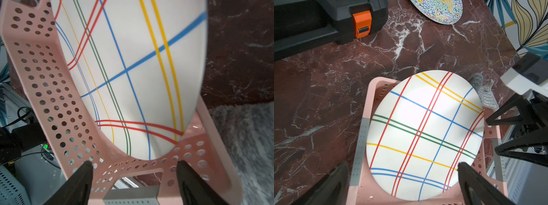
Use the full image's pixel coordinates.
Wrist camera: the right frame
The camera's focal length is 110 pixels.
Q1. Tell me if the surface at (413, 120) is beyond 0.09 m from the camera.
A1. Yes.

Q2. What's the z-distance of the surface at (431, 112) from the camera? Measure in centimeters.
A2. It's roughly 23 cm from the lens.

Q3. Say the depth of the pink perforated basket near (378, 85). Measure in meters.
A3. It's about 0.19 m away.

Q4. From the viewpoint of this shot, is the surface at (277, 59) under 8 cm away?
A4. No.

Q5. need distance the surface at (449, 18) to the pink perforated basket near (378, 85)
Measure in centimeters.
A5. It's about 39 cm.

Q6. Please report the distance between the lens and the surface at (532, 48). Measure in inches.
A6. 23 in from the camera.

